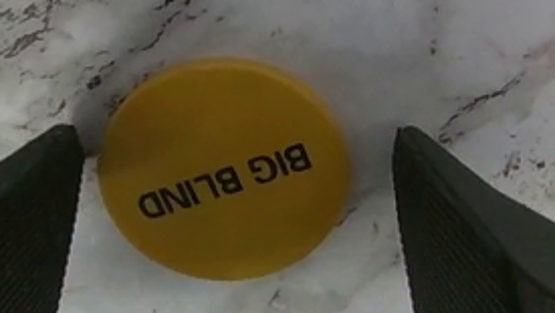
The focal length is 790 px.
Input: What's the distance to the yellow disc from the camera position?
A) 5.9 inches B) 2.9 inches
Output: A
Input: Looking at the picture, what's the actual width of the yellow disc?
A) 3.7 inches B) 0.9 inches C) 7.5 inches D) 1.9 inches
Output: D
